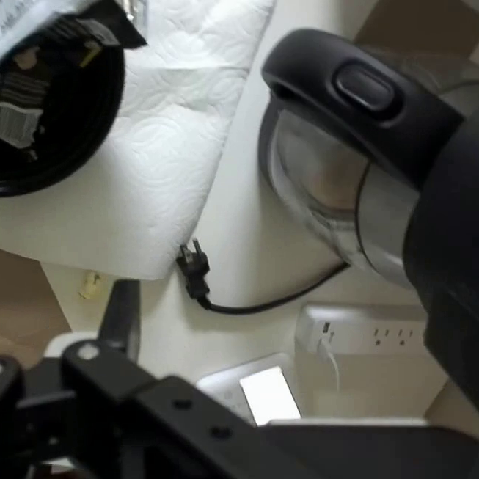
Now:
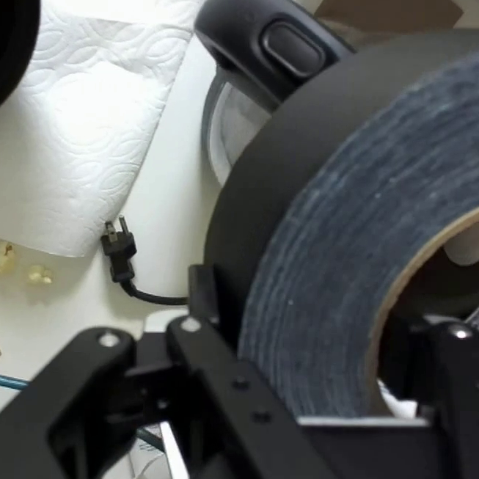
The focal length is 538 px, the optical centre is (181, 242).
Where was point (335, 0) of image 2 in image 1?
[371, 26]
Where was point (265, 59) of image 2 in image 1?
[341, 97]
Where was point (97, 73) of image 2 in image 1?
[167, 116]
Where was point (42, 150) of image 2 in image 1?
[122, 187]
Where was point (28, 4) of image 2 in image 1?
[114, 69]
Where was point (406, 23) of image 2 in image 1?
[437, 39]
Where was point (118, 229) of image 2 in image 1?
[192, 250]
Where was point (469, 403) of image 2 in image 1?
on the gripper
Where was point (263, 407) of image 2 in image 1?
on the gripper
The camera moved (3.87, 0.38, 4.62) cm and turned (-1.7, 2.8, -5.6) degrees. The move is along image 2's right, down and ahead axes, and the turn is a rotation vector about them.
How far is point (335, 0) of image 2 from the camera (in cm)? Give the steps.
Match in image 1: (371, 26)
Lens distortion: small
Without the rotation = (371, 26) rotated by (1.7, -2.8, 5.6) degrees = (365, 29)
Parallax in x = 365 - 335 = 30 px
Pixels from centre = 365 - 181 = 184 px
Depth = (focal length × move right - pixels from centre × move ahead) / parallax = (538 × 3.87 - 184 × 4.62) / 30 = (2082.06 - 850.08) / 30 = 1231.98 / 30 = 41.1 cm
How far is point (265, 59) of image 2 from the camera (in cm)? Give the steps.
Match in image 1: (341, 97)
Lens distortion: small
Without the rotation = (341, 97) rotated by (1.7, -2.8, 5.6) degrees = (328, 97)
Parallax in x = 328 - 265 = 63 px
Pixels from centre = 328 - 181 = 147 px
Depth = (focal length × move right - pixels from centre × move ahead) / parallax = (538 × 3.87 - 147 × 4.62) / 63 = (2082.06 - 679.14) / 63 = 1402.92 / 63 = 22.3 cm
